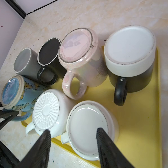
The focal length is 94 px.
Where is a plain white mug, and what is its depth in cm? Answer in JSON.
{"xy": [85, 116], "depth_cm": 15.9}
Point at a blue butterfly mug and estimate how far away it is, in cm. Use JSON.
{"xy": [24, 93], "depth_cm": 22.6}
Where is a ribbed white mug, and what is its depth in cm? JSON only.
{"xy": [46, 112], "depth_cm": 19.5}
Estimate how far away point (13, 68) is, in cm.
27.0
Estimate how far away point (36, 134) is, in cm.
29.7
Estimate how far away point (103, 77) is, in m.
0.23
